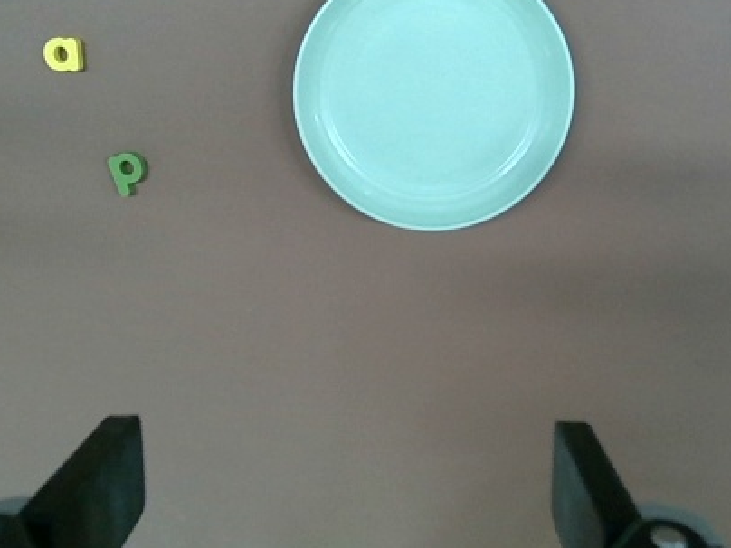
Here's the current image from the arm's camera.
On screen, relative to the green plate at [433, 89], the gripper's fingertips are lower.
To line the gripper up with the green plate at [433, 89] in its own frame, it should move 1 inch to the right and 3 inches up.
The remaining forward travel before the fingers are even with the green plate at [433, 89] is 14 inches.
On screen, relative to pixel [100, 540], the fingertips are higher.
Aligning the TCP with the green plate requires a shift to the right.
